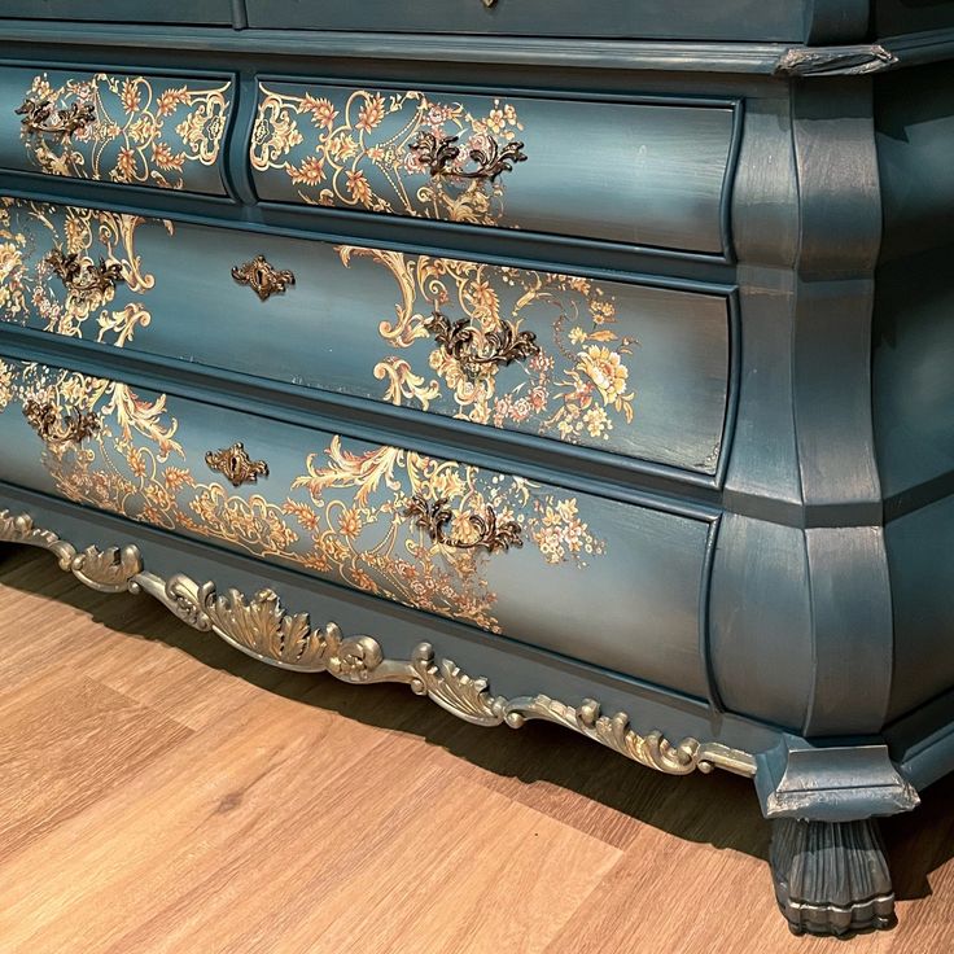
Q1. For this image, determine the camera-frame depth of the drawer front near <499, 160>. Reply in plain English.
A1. The drawer front near <499, 160> appears at a camera distance of 192.7 centimeters.

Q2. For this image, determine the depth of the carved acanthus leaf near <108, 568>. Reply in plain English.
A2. The carved acanthus leaf near <108, 568> appears at a camera distance of 247.4 centimeters.

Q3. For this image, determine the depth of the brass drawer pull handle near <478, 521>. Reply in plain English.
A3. The brass drawer pull handle near <478, 521> appears at a camera distance of 205.5 centimeters.

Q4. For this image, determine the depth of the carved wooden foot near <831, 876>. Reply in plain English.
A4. The carved wooden foot near <831, 876> appears at a camera distance of 195.7 centimeters.

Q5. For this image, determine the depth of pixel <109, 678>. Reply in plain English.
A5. Pixel <109, 678> appears at a camera distance of 248.9 centimeters.

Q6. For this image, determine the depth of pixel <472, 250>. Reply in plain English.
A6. Pixel <472, 250> appears at a camera distance of 200.6 centimeters.

